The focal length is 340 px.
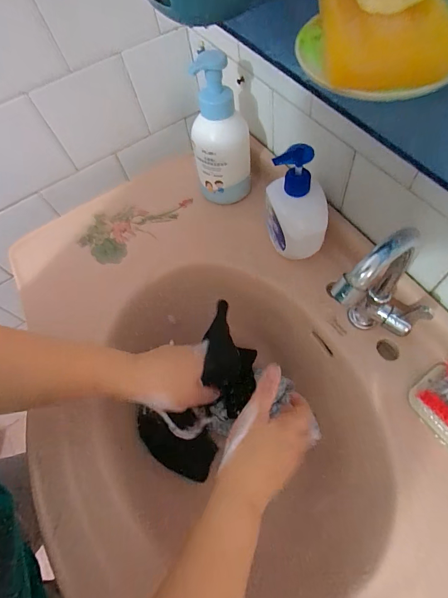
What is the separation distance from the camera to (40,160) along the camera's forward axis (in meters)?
0.56

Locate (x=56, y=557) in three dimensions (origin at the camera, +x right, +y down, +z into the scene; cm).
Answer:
(-16.0, 24.6, 35.0)

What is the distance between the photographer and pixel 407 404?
38.1 centimetres

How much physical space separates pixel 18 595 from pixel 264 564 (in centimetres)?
21.8

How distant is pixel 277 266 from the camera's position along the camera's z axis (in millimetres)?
473

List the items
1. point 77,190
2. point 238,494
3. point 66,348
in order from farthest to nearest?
1. point 77,190
2. point 66,348
3. point 238,494

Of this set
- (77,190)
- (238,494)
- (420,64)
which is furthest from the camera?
(77,190)

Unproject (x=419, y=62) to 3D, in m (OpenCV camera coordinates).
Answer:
(0.103, -0.124, 0.165)

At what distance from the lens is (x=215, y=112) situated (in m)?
0.42

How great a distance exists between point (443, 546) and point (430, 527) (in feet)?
0.05

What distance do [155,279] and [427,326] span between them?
0.36 m

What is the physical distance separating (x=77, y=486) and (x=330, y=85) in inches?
16.88

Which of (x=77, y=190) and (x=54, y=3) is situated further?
(x=77, y=190)

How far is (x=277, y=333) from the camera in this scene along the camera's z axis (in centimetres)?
47.9

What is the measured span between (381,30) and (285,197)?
25.2cm

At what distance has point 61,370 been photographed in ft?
1.07

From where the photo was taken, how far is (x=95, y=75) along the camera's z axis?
0.50 meters

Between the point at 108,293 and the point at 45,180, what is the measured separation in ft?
0.85

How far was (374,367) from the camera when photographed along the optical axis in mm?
406

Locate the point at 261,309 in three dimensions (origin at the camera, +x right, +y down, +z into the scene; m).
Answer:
(0.055, 0.014, 0.484)

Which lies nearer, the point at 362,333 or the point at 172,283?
the point at 362,333

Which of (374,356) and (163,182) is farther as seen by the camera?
(163,182)

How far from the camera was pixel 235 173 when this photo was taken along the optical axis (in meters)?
0.48
